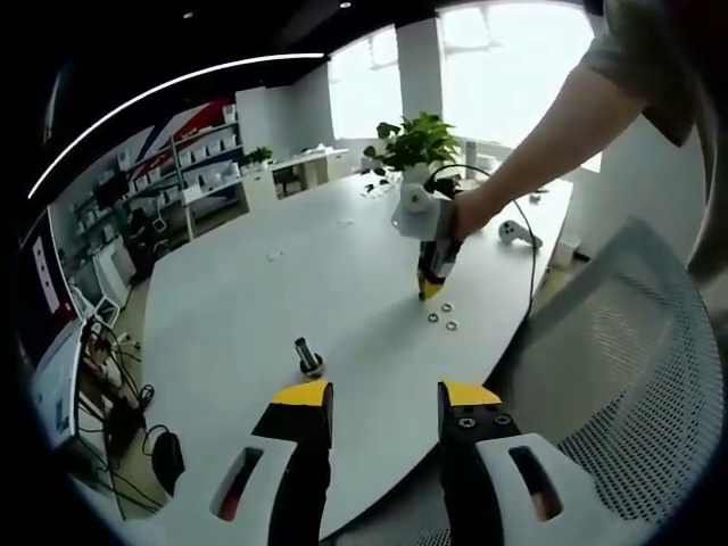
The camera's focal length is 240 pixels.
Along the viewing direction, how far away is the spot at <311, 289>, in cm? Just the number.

49.7

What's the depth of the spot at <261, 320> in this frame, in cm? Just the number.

42.9

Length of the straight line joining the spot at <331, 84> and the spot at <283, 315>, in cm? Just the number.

488.3

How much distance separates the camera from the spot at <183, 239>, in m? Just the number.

3.066

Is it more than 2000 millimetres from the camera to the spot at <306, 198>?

no

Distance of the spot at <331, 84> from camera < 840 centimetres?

yes

